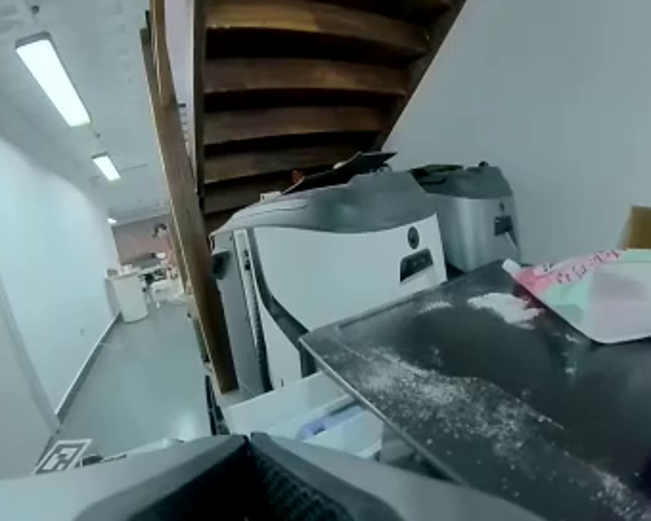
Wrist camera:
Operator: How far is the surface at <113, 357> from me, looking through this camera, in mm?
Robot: I'd estimate 2321 millimetres.
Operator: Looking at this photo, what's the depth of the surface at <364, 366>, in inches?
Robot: It's about 12.0 inches away.
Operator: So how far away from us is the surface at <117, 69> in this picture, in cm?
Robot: That's 178.8 centimetres.
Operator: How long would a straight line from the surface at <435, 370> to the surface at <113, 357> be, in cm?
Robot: Roughly 316.0 centimetres.
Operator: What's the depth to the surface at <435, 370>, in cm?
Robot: Looks like 27.9 centimetres.
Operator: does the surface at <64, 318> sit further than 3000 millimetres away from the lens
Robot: no
